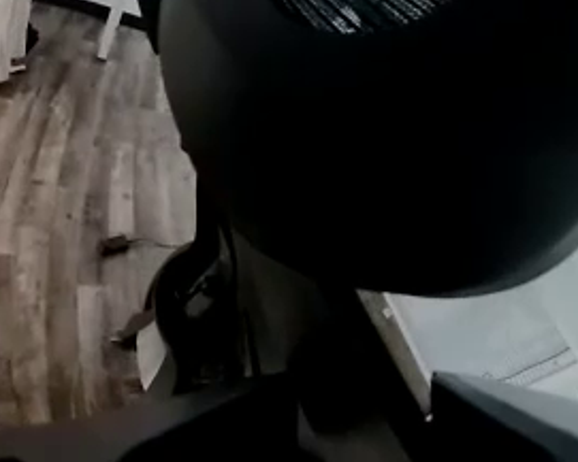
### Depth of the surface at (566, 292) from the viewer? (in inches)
About 36.6 inches

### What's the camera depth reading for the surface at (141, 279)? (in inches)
About 45.3 inches

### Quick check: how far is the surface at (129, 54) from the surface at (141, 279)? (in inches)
About 61.5 inches

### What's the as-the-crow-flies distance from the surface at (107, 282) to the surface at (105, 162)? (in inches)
About 22.1 inches

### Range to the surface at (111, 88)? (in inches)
About 64.8 inches

